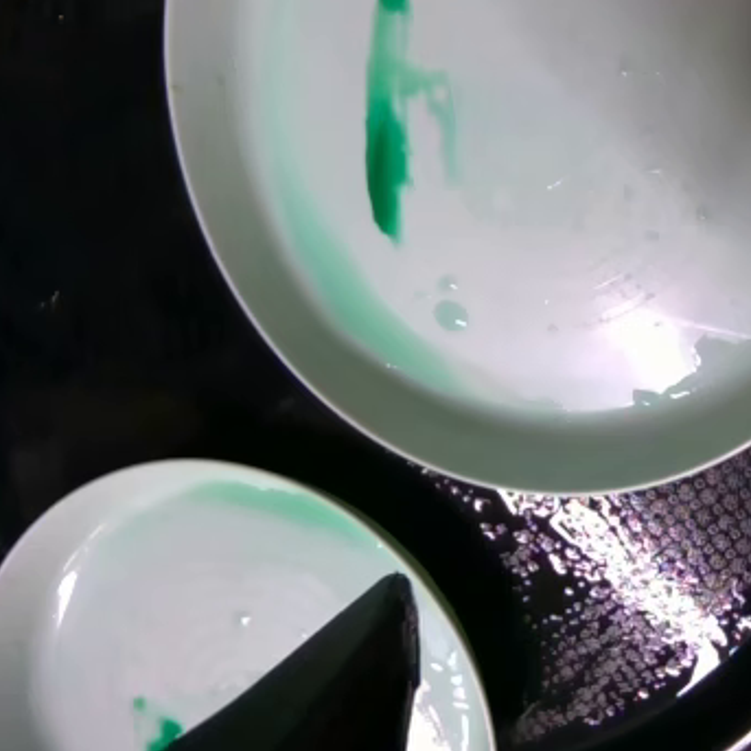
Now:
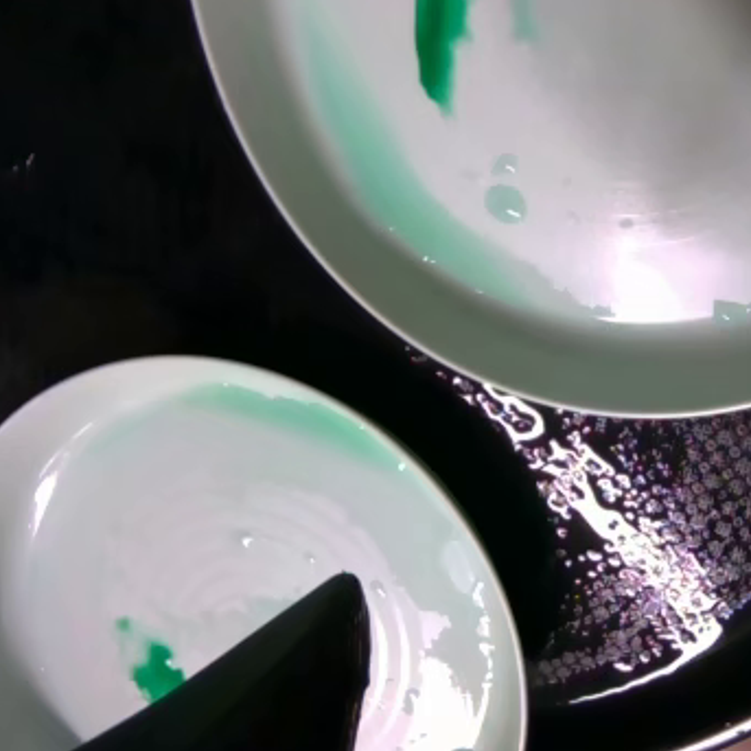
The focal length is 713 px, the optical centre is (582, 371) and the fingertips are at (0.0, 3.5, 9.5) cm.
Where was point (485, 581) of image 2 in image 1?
[457, 650]
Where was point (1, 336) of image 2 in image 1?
[31, 447]
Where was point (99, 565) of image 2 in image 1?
[117, 651]
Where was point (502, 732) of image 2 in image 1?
out of view
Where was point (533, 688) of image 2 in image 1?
[506, 745]
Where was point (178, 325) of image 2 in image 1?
[184, 432]
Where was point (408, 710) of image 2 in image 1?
out of view
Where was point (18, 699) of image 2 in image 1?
out of view
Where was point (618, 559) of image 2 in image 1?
[577, 621]
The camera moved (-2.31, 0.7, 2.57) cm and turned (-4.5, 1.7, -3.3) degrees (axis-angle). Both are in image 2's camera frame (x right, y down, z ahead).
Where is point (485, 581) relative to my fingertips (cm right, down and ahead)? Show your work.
In image 1: (457, 650)
Lens distortion: small
With the camera's turn undone = (457, 650) rotated by (4.5, -1.7, 3.3) degrees = (425, 581)
Disparity in x = 425 - 485 = -60 px
Pixels from centre = 425 - 582 = -157 px
Depth = (focal length × move right - pixels from centre × move ahead) / disparity = (713 × (-2.31) - (-157) × 2.57) / (-60) = (-1647.03 - (-403.49)) / (-60) = -1243.54 / (-60) = 20.7 cm
Right of the camera = (x - centre x) × depth / focal length = (485 - 582) × 20.7 / 713 = -2.8 cm
Down from the camera = (y - centre y) × depth / focal length = (581 - 371) × 20.7 / 713 = 6.1 cm
Offset = (right, down, depth) - fingertips = (-2.8, 6.1, 20.7) - (0.0, 3.5, 9.5) = (-2.8, 2.6, 11.2) cm
If I closed now, would that point be between the fingertips? no
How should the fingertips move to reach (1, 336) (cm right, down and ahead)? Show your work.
In image 1: (31, 447)
Lens distortion: small
With the camera's turn undone = (31, 447) rotated by (4.5, -1.7, 3.3) degrees = (-3, 359)
Disparity in y = 359 - 336 = 23 px
Pixels from centre = 359 - 371 = -12 px
Depth = (focal length × move down - pixels from centre × move ahead) / disparity = (713 × 0.7 - (-12) × 2.57) / 23 = (499.1 - (-30.84)) / 23 = 529.94 / 23 = 23.0 cm
Right of the camera ≈ -19.0 cm
Down from the camera ≈ -1.2 cm
Offset = (right, down, depth) - fingertips = (-19.0, -1.2, 23.0) - (0.0, 3.5, 9.5) = (-19.0, -4.7, 13.5) cm
If I closed now, would that point be between the fingertips? no
